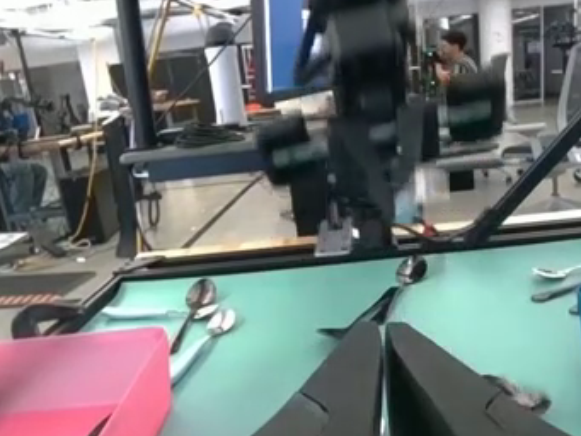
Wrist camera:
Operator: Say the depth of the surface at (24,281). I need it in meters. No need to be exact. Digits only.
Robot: 3.73
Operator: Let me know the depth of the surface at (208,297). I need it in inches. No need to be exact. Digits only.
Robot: 28
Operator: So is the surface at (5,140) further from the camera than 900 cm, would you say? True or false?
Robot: False.
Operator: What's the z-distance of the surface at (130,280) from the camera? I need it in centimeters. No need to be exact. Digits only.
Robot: 83
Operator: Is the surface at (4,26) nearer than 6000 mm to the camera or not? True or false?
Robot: True.
